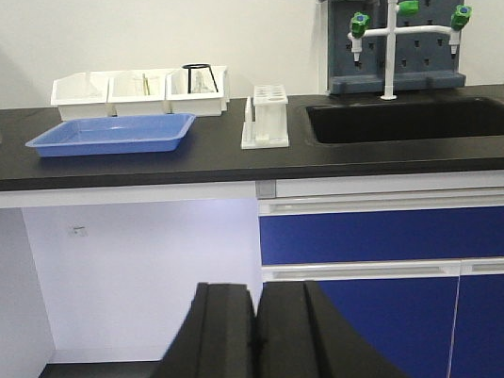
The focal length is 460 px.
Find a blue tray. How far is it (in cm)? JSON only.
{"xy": [155, 126], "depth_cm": 117.5}
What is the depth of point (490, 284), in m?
0.928
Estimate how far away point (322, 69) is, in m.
1.502
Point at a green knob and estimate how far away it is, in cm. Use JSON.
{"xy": [461, 15], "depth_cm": 109.1}
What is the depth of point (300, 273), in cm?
94.0
